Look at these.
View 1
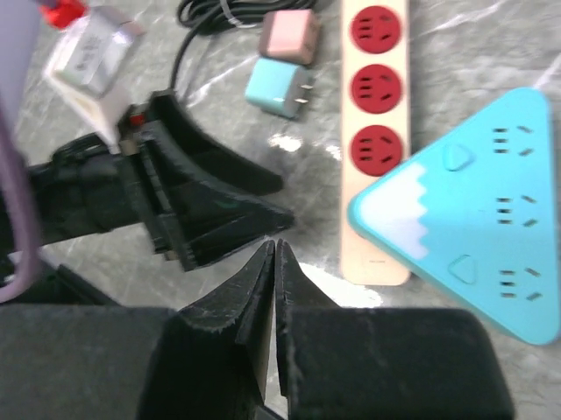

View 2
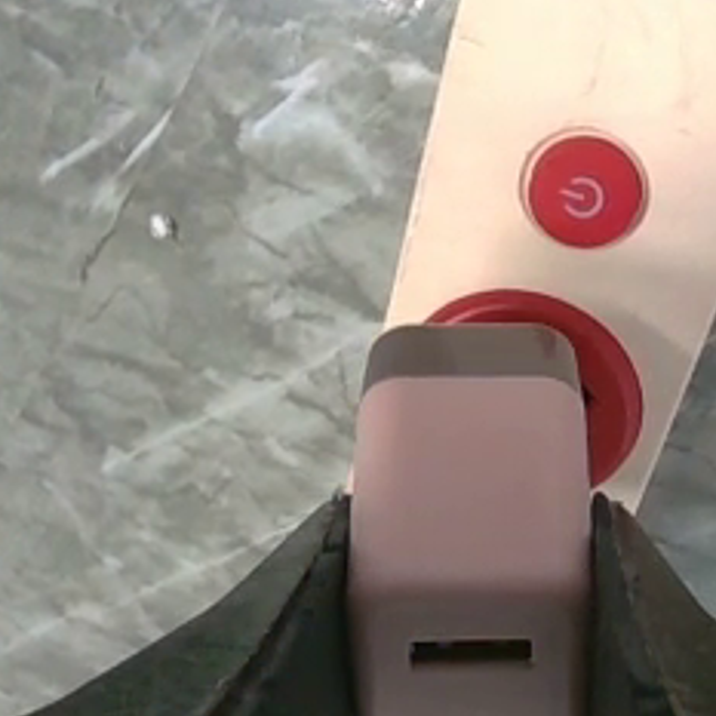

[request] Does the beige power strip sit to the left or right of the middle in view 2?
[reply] Right.
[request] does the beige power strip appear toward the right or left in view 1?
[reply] Right.
